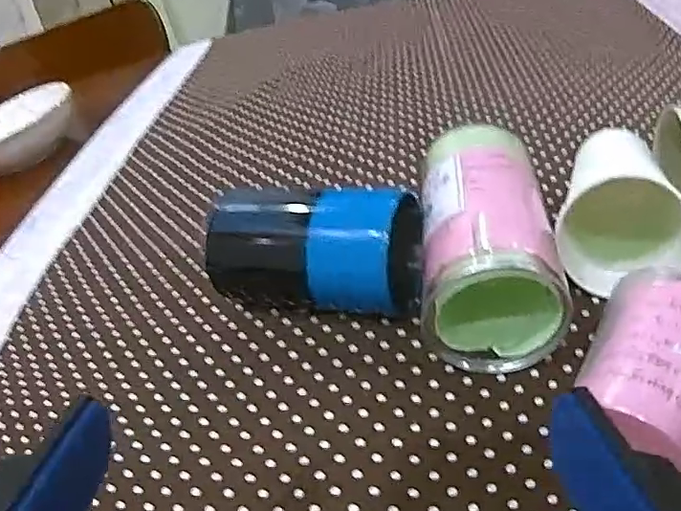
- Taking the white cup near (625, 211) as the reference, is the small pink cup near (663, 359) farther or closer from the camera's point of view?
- closer
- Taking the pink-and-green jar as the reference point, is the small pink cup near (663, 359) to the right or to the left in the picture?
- right
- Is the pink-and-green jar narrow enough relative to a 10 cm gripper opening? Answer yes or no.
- yes
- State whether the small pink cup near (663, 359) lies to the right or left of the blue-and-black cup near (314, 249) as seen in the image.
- right
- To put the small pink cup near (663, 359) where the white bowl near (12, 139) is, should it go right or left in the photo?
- left
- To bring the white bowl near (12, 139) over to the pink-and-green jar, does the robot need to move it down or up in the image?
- down
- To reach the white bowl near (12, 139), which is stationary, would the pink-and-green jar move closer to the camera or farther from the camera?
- farther
